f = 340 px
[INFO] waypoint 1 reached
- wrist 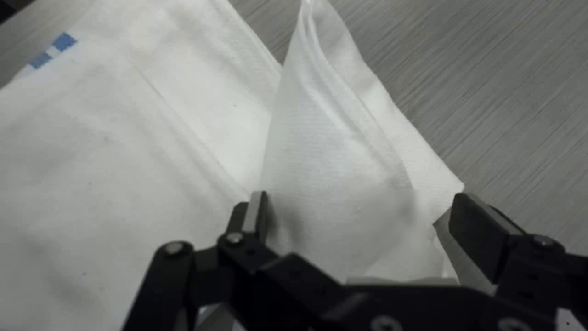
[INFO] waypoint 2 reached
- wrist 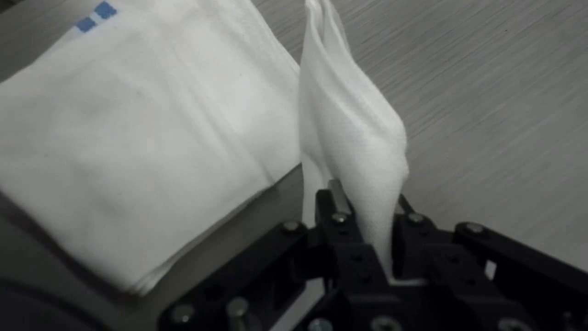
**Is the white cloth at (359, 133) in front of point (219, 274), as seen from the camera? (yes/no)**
No.

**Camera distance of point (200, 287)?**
3.5 in.

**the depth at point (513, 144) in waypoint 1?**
8.8 in.

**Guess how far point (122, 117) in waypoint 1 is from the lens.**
7.0 in.

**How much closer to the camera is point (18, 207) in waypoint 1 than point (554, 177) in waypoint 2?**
5.0 in.

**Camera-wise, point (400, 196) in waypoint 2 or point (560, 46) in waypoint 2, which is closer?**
Point (400, 196) in waypoint 2.

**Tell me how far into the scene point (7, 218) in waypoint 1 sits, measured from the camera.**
6.6 in.

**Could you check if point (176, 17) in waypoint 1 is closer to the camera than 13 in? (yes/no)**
Yes.

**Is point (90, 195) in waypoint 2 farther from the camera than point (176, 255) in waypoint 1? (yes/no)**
Yes.

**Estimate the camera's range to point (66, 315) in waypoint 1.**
6.6 in.

